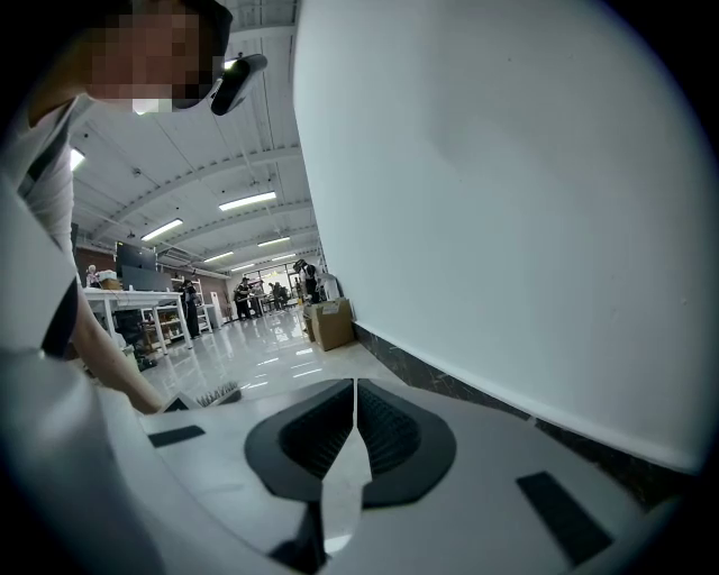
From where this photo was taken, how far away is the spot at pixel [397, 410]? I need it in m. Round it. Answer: Its depth is about 0.07 metres.
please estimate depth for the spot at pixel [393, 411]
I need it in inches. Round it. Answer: Looks like 3 inches.
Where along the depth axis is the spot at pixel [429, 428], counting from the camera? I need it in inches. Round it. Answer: I'd say 2 inches.
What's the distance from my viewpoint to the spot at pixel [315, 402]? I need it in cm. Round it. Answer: About 7 centimetres.
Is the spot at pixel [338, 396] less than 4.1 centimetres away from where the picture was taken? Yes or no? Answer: No
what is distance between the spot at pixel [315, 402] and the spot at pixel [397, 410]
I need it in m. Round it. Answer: Roughly 0.04 metres in a straight line.
